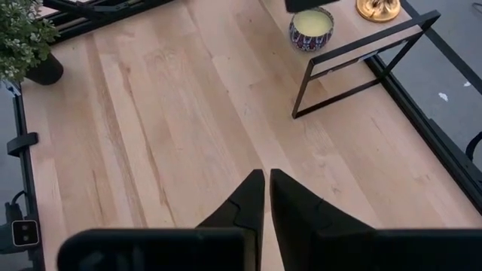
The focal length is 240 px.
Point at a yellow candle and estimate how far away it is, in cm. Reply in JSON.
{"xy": [312, 22], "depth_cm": 34.9}
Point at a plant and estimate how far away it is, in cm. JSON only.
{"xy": [27, 32], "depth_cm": 41.9}
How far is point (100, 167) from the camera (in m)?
0.48
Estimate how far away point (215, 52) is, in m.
0.56
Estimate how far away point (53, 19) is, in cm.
58.9
